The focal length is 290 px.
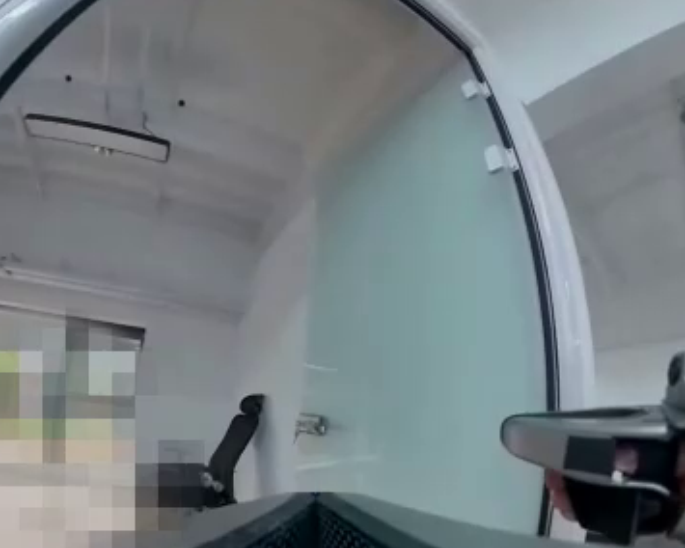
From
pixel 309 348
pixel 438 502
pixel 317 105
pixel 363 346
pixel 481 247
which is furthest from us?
pixel 317 105

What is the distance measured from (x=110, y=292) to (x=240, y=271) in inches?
60.57

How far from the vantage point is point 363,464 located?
2.544 ft

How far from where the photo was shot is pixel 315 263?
1421 mm

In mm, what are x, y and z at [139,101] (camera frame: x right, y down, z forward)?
(-1579, -1518, 2002)

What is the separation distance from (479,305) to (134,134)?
2.523 m

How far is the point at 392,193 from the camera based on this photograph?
43.02 inches

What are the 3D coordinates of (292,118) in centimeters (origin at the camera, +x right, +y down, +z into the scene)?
(-42.3, -142.9, 259.2)

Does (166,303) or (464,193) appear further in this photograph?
(166,303)

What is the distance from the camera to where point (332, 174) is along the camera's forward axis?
156.1cm

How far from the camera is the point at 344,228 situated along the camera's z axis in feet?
4.239

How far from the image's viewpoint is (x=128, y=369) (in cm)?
271.6

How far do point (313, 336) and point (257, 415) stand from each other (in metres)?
1.189

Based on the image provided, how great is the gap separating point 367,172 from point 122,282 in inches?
115.16

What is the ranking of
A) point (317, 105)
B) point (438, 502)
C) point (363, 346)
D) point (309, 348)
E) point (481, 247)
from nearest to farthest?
point (438, 502)
point (481, 247)
point (363, 346)
point (309, 348)
point (317, 105)

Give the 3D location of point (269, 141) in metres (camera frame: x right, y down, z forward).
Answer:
(-0.685, -1.319, 2.799)

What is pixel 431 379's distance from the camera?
2.345ft

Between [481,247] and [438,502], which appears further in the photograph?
[481,247]

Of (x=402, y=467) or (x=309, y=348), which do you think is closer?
(x=402, y=467)

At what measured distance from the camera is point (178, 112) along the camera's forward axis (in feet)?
7.762

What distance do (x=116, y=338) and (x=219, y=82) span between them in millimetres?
2890

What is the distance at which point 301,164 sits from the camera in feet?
9.119

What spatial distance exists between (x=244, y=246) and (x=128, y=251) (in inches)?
55.94
